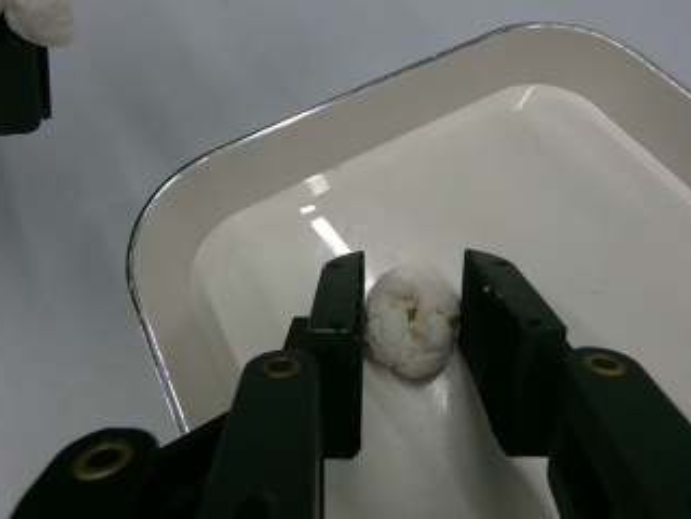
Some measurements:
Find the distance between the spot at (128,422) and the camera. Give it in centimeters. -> 11.0 cm.
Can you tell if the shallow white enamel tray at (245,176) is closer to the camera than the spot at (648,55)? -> Yes.
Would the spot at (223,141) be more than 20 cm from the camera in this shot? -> No.
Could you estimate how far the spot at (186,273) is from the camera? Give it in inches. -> 4.9 in.
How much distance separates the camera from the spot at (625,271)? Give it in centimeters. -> 11.5 cm.
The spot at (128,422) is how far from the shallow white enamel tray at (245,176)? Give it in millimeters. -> 67 mm.
